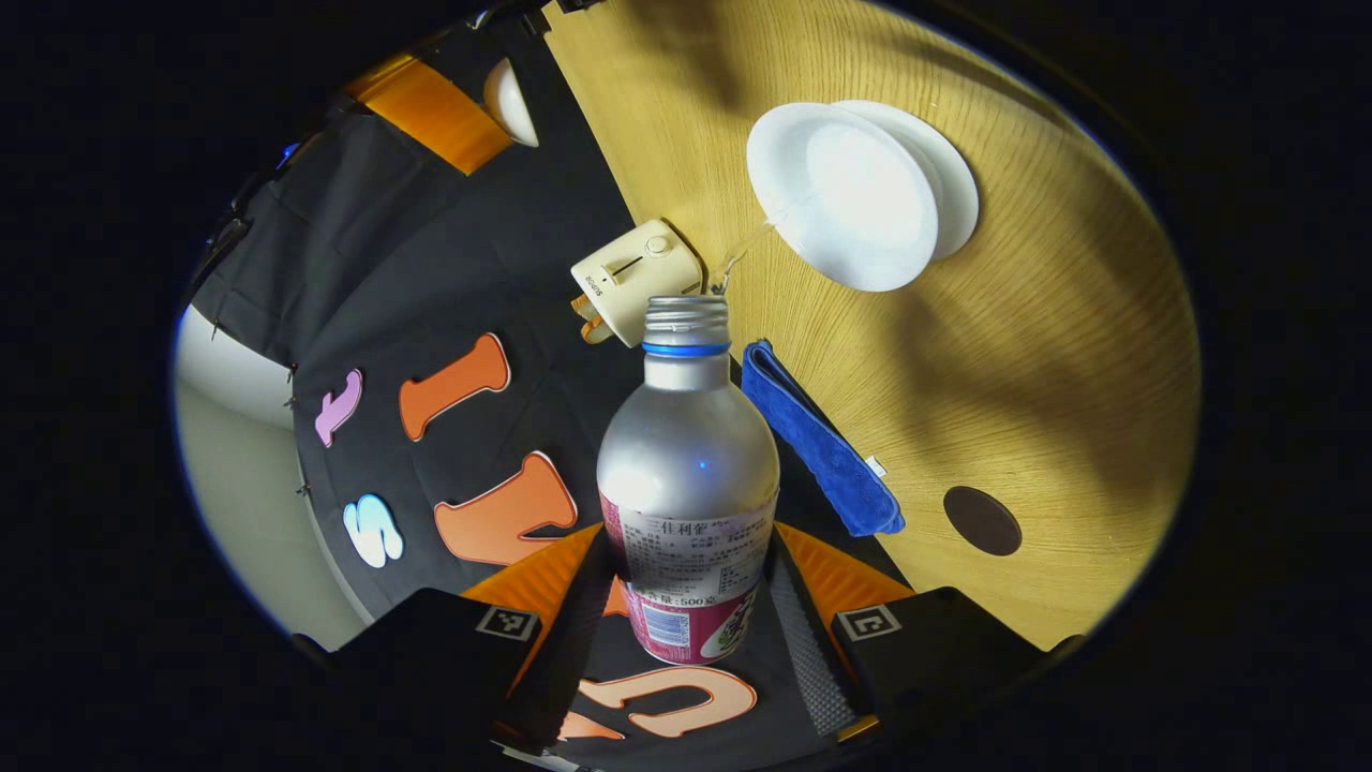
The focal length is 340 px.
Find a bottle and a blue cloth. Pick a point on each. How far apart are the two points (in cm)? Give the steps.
Bottle: pixel (688, 470), depth ≈ 9.1 cm
Blue cloth: pixel (864, 502), depth ≈ 36.2 cm
Difference in the image plane ≈ 25.5 cm
Depth difference = 36.2 - 9.1 = 27.1 cm
Distance = √(difference in the image plane² + depth difference²) = √(25.5² + 27.1²) = 37.2 cm
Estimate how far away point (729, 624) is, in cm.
11.0
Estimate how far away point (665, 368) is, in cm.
9.8
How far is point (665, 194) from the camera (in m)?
0.374
